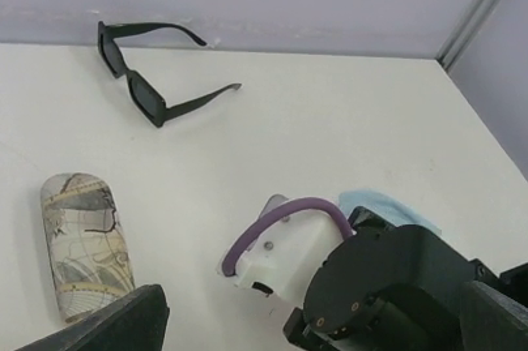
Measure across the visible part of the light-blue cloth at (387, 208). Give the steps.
Real size ≈ 11.5 cm
Endpoints: (338, 198), (424, 216)
Apparent size = √((424 - 338)² + (216 - 198)²) = 88 px
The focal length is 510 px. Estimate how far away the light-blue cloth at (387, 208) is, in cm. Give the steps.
Distance from the camera = focal length × real size / apparent size = 510 × 11.5 / 88 = 66.6 cm
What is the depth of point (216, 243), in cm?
52.0
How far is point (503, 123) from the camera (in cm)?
89.7
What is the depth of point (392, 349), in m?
0.226
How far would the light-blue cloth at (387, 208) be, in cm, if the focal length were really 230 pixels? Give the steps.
Distance from the camera = focal length × real size / apparent size = 230 × 11.5 / 88 = 30.1 cm
